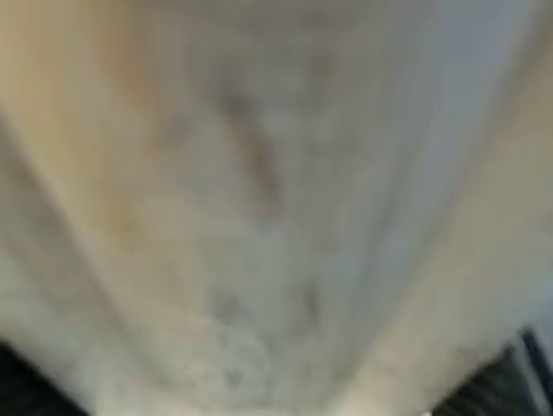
Prompt: Depth estimate for the spot at pixel (488, 70), please. Report lengths in centimetres.
Response: about 4.1 centimeters

Prompt: What's the camera's distance to the leg at (238, 15) (centimetres)?
Response: about 3.7 centimeters

Prompt: Tell me the distance between the camera and the spot at pixel (29, 271). Report lengths in centimetres.
Response: about 5.7 centimeters

Prompt: distance the spot at pixel (373, 144) and the leg at (238, 15)
Report lengths in centimetres.
Response: about 1.4 centimeters

Prompt: I want to know how far the spot at pixel (164, 95) is from the camera. Report lengths in centimetres.
Response: about 4.1 centimeters

Prompt: Tell me the distance from the viewpoint to the spot at pixel (525, 154). Report lengths in centimetres.
Response: about 4.6 centimeters

